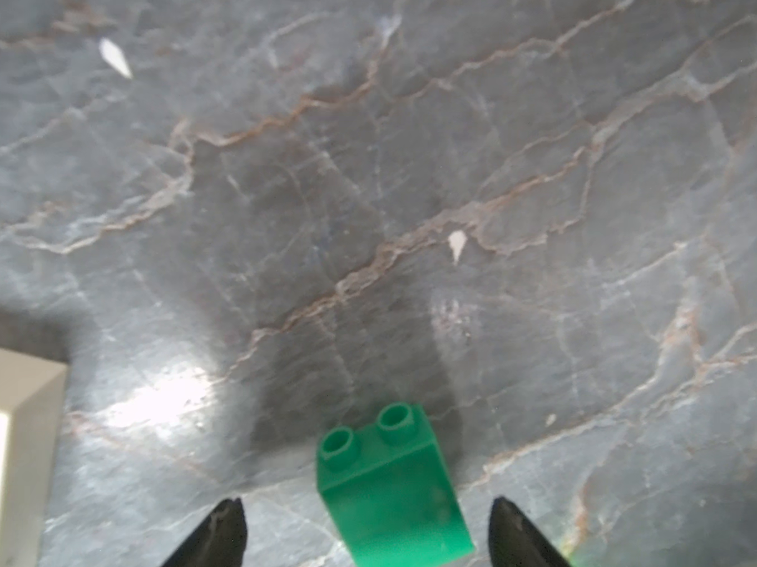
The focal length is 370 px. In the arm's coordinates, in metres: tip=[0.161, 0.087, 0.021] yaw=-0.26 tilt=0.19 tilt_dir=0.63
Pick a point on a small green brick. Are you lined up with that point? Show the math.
Small green brick: pixel (393, 496)
Going straight down, the gripper lands at: (374, 516)
Offset right in the picture ≈ 0.005 m
Offset up in the picture ≈ 0.005 m
Picture right, in the arm's axes = (cos(yaw), sin(yaw)) = (cos(-0.26), sin(-0.26)) = (0.966, -0.257)
Picture up, in the arm's axes = (-sin(yaw), cos(yaw)) = (0.257, 0.966)
Move = offset right * picture right + offset up * picture up = 0.005 * (0.966, -0.257) + 0.005 * (0.257, 0.966) = (0.006, 0.004) m
Target = tip + move = (0.161, 0.087) + (0.006, 0.004) = (0.167, 0.091) m
Distance to move = sqrt(0.006^2 + 0.004^2) = 0.007 m
Lined up (within 0.02 m)? 0.007 < 0.02, so yes
